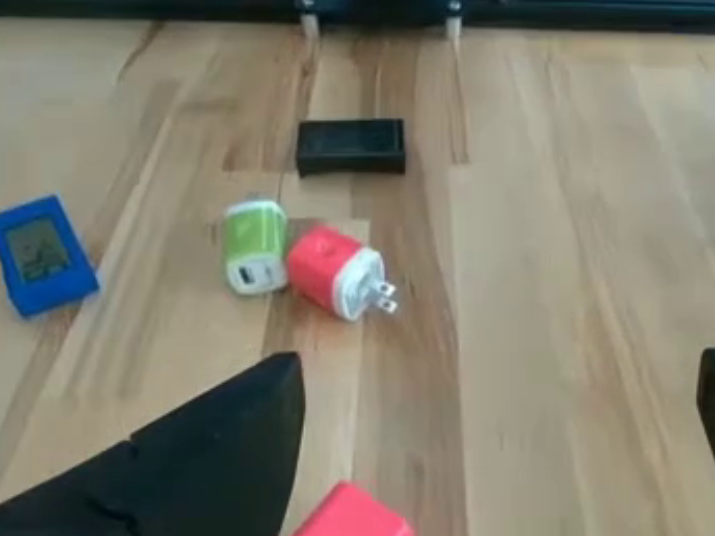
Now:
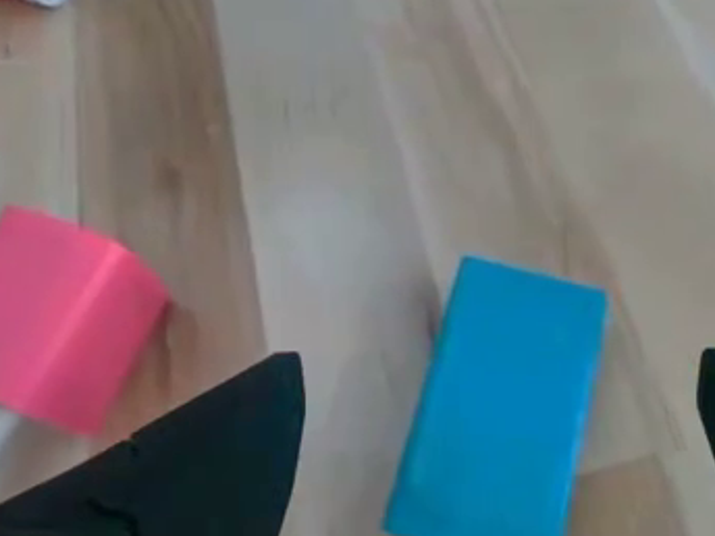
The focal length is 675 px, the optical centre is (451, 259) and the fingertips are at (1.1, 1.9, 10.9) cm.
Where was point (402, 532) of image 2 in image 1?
out of view
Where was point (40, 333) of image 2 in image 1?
out of view
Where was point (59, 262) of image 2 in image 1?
[369, 529]
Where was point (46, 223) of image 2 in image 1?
[364, 497]
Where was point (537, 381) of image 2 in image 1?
out of view
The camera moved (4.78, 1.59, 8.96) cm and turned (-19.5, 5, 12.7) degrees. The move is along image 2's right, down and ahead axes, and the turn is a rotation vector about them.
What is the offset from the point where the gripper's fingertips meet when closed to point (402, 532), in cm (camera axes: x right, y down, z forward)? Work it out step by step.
In image 1: out of view, so can't triangulate
Depth ≈ 12.7 cm
Right of the camera = (x − centre x) × depth / focal length = (402 − 451) × 12.7 / 675 = -0.9 cm
Down from the camera = (y − centre y) × depth / focal length = (532 − 259) × 12.7 / 675 = 5.1 cm
From the fingertips = (right, down, depth) − fingertips = (-0.9, 5.1, 12.7) − (1.1, 1.9, 10.9) = (-2.0, 3.2, 1.8) cm
Between the fingers? no
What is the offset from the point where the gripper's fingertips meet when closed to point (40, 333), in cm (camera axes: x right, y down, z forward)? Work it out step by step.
In image 1: out of view, so can't triangulate
Depth ≈ 13.1 cm
Right of the camera = (x − centre x) × depth / focal length = (40 − 451) × 13.1 / 675 = -8.0 cm
Down from the camera = (y − centre y) × depth / focal length = (333 − 259) × 13.1 / 675 = 1.4 cm
From the fingertips = (right, down, depth) − fingertips = (-8.0, 1.4, 13.1) − (1.1, 1.9, 10.9) = (-9.1, -0.5, 2.2) cm
Between the fingers? no
